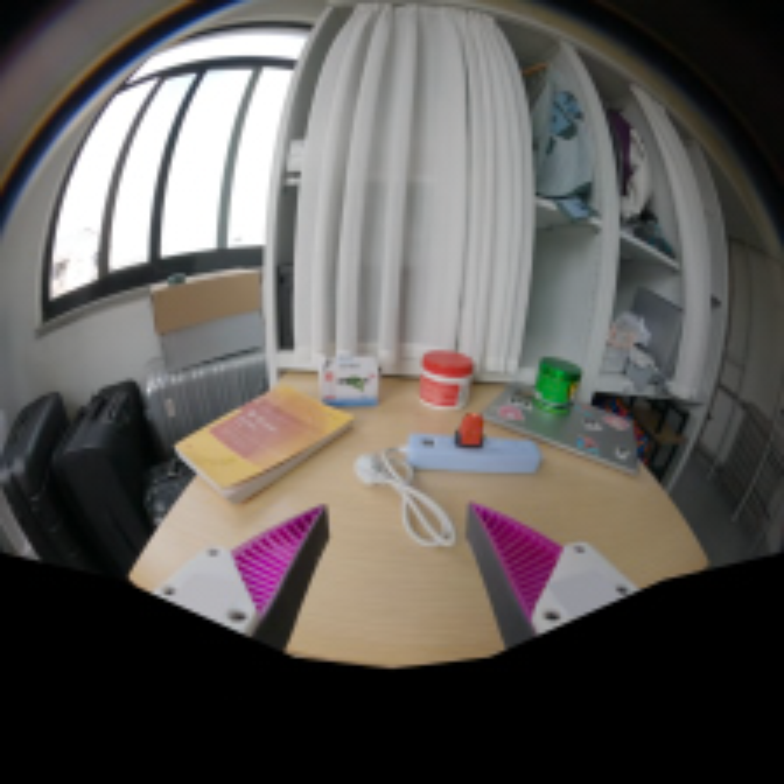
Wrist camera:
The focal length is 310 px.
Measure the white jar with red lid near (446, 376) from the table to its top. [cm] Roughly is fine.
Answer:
9 cm
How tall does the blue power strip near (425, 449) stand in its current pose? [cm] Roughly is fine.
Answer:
3 cm
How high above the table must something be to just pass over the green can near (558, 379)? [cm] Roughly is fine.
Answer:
10 cm
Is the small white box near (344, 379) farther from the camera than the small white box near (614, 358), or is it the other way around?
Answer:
the small white box near (614, 358)
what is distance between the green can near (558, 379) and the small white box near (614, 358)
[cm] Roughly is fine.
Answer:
38 cm
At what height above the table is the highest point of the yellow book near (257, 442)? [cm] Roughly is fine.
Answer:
3 cm
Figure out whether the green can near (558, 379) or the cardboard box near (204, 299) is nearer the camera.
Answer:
the green can
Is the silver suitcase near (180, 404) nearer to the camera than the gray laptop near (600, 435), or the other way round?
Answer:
the gray laptop
